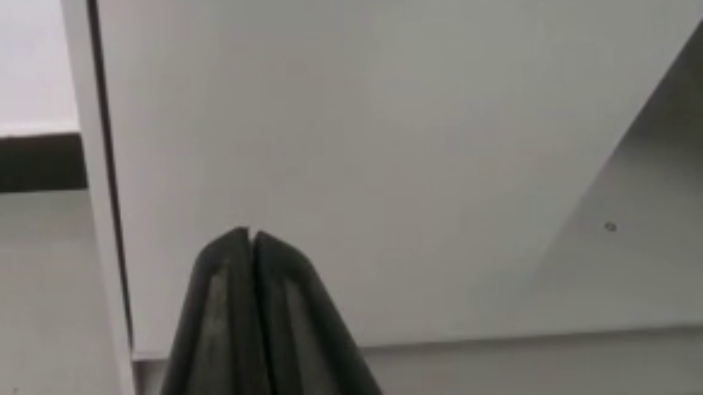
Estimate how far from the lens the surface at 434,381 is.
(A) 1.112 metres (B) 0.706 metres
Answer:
(B) 0.706 metres
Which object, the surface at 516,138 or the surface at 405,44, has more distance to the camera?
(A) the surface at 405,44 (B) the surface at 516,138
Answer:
(B) the surface at 516,138
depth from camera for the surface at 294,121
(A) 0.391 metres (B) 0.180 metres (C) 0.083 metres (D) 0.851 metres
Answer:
(A) 0.391 metres
